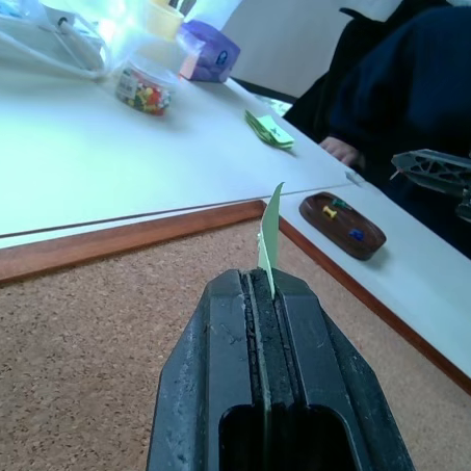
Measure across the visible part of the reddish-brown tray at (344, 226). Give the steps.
Actual span ≈ 8.8 cm
Edges: (306, 197), (376, 251)
Span in pixels = sqrt((376 - 306)^2 + (251 - 197)^2) = 88 px
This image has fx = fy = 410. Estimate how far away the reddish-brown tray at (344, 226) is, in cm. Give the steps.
Depth = focal length * actual span / span in pixels = 410 * 8.8 / 88 = 41.0 cm
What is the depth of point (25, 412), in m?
0.140
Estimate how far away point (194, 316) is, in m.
0.077
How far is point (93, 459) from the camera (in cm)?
13.8
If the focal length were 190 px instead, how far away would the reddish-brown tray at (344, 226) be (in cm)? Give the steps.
Depth = focal length * actual span / span in pixels = 190 * 8.8 / 88 = 19.0 cm
